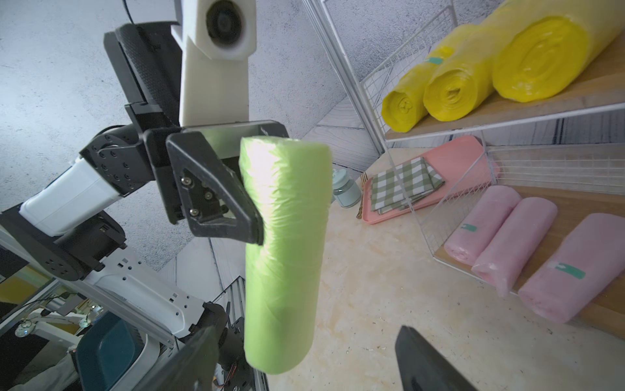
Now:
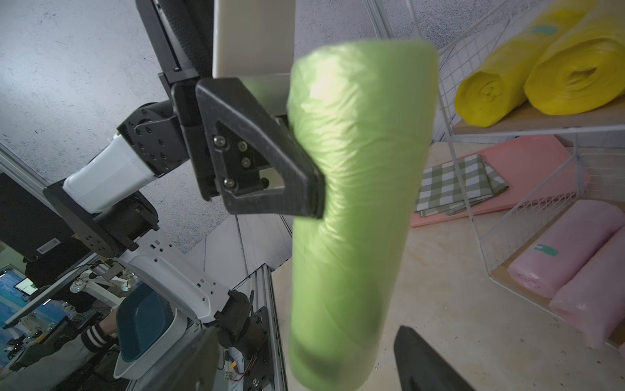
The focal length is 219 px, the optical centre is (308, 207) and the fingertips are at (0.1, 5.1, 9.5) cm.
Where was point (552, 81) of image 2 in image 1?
[439, 97]
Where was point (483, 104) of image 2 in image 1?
[402, 114]
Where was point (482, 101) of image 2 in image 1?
[401, 112]
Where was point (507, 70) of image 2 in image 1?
[411, 90]
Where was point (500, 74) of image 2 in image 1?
[407, 93]
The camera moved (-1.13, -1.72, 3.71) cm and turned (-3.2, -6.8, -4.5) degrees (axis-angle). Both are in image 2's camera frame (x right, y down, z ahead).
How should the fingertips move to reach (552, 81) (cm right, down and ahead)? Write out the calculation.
Match in image 1: (439, 97)
Lens distortion: small
Without the rotation = (439, 97) rotated by (3.2, 6.8, 4.5) degrees = (492, 84)
Disparity in x = 492 - 552 = -60 px
Pixels from centre = 492 - 308 = 184 px
Depth = (focal length * move right - pixels from centre * move ahead) / disparity = (219 * (-1.13) - 184 * 3.71) / (-60) = (-247.47 - 682.64) / (-60) = -930.11 / (-60) = 15.5 cm
Right of the camera: about 17.3 cm
Down from the camera: about -8.4 cm
From the fingertips = (right, down, depth) - fingertips = (17.3, -8.4, 15.5) - (0.1, 5.1, 9.5) = (17.2, -13.5, 6.0) cm
Between the fingers? no
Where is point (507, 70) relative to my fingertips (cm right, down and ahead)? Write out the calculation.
Match in image 1: (411, 90)
Lens distortion: small
Without the rotation = (411, 90) rotated by (3.2, 6.8, 4.5) degrees = (460, 75)
Disparity in x = 460 - 507 = -47 px
Pixels from centre = 460 - 308 = 152 px
Depth = (focal length * move right - pixels from centre * move ahead) / disparity = (219 * (-1.13) - 152 * 3.71) / (-47) = (-247.47 - 563.92) / (-47) = -811.39 / (-47) = 17.3 cm
Right of the camera: about 15.7 cm
Down from the camera: about -10.1 cm
From the fingertips = (right, down, depth) - fingertips = (15.7, -10.1, 17.3) - (0.1, 5.1, 9.5) = (15.6, -15.2, 7.8) cm
Between the fingers? no
